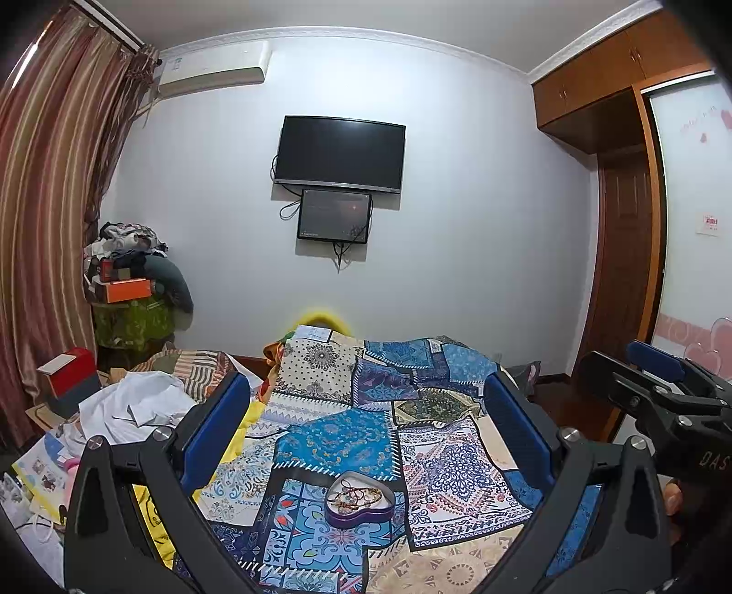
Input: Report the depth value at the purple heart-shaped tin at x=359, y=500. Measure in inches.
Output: The depth is 12.6 in.
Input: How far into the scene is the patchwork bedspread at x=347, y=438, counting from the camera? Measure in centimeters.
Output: The camera is 49.0 cm from the patchwork bedspread at x=347, y=438.
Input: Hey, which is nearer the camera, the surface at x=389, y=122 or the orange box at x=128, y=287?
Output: Should be the orange box at x=128, y=287.
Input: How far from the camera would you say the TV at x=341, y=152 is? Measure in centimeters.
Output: Maybe 146.7 cm.
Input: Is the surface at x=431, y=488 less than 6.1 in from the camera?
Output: Nope.
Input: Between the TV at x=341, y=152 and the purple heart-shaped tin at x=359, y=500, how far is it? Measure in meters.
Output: Just about 1.600 m.
